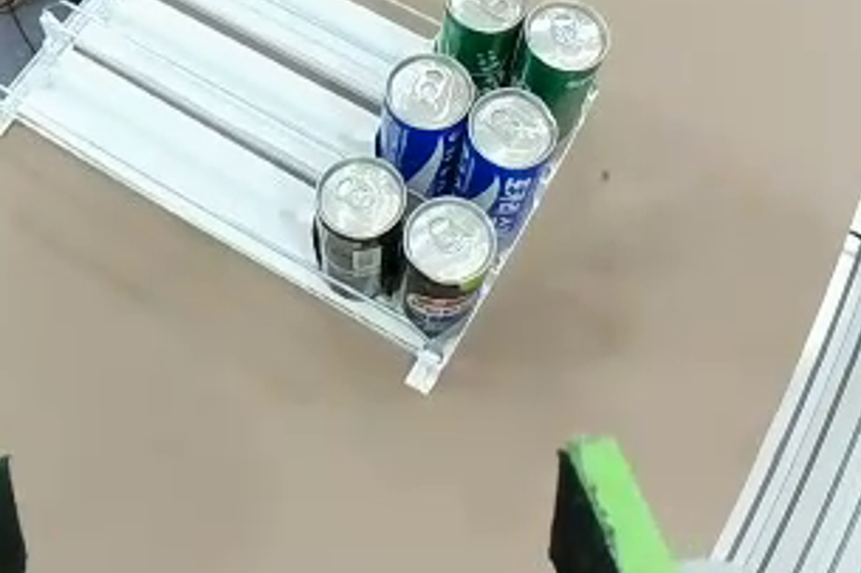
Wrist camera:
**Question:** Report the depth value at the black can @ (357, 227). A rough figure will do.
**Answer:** 564 millimeters

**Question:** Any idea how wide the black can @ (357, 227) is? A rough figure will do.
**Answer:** 49 millimeters

